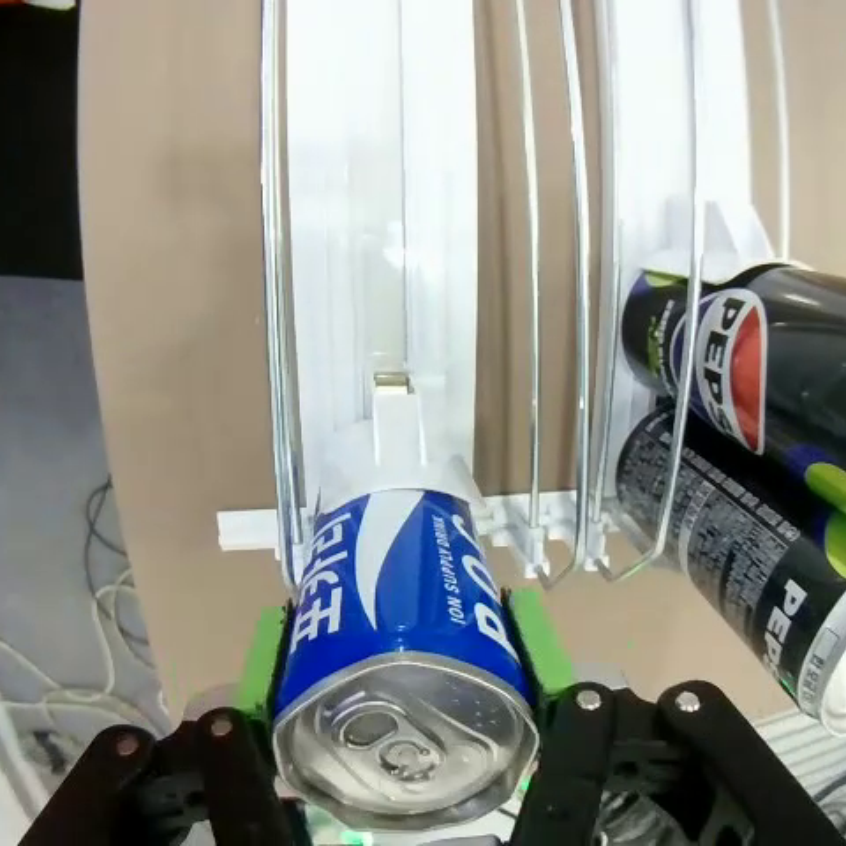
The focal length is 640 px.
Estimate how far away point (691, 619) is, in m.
0.290
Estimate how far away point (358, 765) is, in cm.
11.8
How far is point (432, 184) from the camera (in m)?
0.208
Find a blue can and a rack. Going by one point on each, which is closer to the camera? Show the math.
Blue can: at (402, 730), depth ~ 11.5 cm
Rack: at (371, 238), depth ~ 21.4 cm
Compare the depths: 11.5 < 21.4
Closer: blue can
